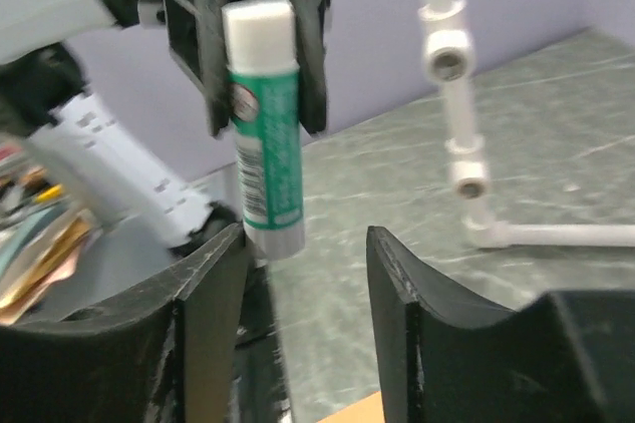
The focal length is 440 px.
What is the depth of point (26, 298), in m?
0.696
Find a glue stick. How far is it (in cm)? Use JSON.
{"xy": [257, 17], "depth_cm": 10.5}
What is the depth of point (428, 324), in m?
0.066
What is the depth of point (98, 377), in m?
0.053
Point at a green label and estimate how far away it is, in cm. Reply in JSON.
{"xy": [263, 94], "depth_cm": 11.3}
